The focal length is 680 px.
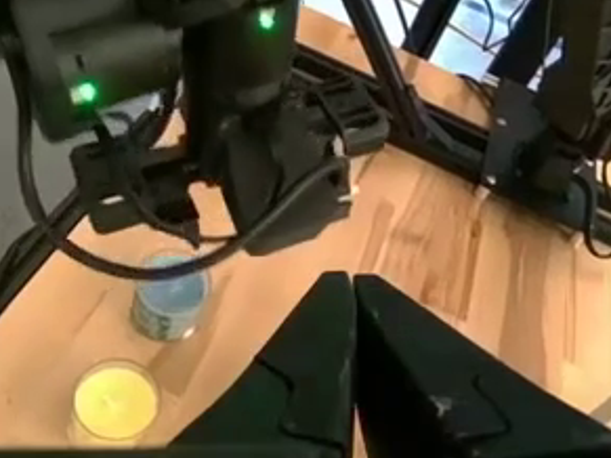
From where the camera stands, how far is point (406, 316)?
3.48 inches

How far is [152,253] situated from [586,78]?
381mm

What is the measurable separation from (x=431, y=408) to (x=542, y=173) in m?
0.67

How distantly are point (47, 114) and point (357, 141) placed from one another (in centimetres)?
18.0

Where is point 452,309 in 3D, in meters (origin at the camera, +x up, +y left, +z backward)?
(-0.068, -0.125, -0.589)

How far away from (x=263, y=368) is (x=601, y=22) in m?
0.50

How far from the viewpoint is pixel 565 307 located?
2.067 ft

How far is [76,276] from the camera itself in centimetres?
49.9

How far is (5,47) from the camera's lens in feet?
0.87

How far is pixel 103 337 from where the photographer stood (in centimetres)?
47.4

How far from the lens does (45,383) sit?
0.44 m

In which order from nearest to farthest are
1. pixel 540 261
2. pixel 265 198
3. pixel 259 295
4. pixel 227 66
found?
pixel 227 66
pixel 265 198
pixel 259 295
pixel 540 261

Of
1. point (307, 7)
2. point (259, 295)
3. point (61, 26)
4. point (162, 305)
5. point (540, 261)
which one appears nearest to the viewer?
point (61, 26)

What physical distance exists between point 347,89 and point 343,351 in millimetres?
353

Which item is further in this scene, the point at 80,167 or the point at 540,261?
the point at 540,261

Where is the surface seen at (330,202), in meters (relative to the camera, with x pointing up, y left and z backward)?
(0.014, -0.013, -0.345)

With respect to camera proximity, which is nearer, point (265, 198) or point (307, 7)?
point (265, 198)

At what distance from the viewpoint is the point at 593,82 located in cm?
55.8

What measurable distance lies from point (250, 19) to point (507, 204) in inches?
18.63

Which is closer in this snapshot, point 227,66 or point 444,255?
point 227,66

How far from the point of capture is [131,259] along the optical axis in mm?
523

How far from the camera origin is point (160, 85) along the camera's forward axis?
0.982 ft

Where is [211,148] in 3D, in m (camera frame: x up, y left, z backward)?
(0.043, 0.050, -0.357)
